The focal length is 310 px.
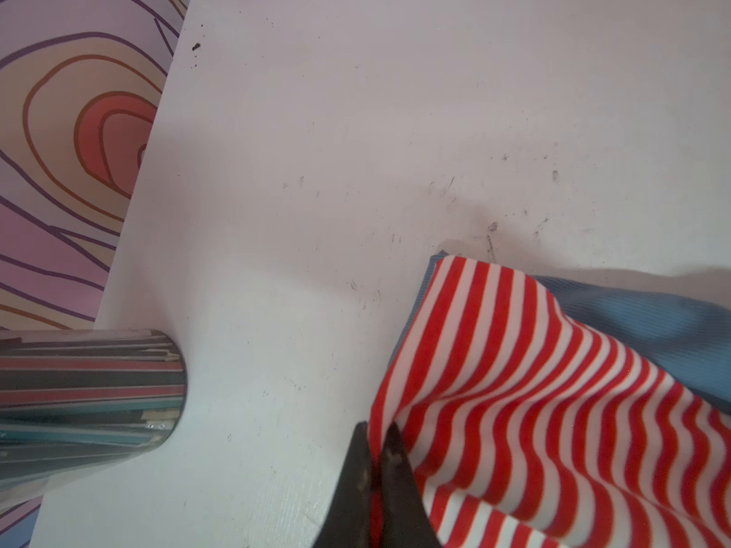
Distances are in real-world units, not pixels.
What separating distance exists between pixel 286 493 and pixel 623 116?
28.6cm

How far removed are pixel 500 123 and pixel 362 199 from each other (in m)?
0.096

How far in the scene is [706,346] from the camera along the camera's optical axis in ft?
0.397

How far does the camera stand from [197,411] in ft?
0.734

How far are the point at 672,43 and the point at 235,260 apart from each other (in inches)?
11.72

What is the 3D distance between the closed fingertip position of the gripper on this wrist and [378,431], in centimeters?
1.3

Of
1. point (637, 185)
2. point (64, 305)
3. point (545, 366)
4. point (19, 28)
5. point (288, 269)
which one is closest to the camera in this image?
point (545, 366)

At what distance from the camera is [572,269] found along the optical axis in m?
0.163

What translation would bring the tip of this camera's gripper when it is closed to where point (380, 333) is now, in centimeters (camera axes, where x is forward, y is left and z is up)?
(9.4, -0.8, 1.5)

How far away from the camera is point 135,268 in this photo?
265mm

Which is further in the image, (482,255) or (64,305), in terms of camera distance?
(64,305)

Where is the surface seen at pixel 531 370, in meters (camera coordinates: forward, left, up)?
(0.126, -0.069, -0.037)

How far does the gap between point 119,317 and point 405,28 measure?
313mm

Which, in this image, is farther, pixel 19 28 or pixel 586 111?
pixel 19 28

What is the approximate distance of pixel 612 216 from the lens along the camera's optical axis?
0.160 metres

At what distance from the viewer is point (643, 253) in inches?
6.05

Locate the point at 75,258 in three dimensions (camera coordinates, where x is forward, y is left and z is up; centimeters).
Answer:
(30.3, 28.3, 1.4)

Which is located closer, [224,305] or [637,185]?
[637,185]

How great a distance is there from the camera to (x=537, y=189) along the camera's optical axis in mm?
174

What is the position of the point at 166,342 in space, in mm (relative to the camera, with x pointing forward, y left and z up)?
(233, 149, -48)

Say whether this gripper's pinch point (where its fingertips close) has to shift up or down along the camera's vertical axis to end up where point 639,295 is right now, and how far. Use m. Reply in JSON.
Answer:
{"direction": "up", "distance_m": 0.040}

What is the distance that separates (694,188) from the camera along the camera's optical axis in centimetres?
15.1

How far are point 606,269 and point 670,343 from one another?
0.043m

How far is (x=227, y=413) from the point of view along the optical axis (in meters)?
0.216

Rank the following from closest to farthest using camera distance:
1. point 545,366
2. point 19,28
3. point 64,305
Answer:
point 545,366, point 19,28, point 64,305

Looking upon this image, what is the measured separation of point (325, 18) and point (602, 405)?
299 mm

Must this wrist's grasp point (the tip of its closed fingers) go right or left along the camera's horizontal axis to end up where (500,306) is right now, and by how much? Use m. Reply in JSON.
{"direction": "right", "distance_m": 0.054}
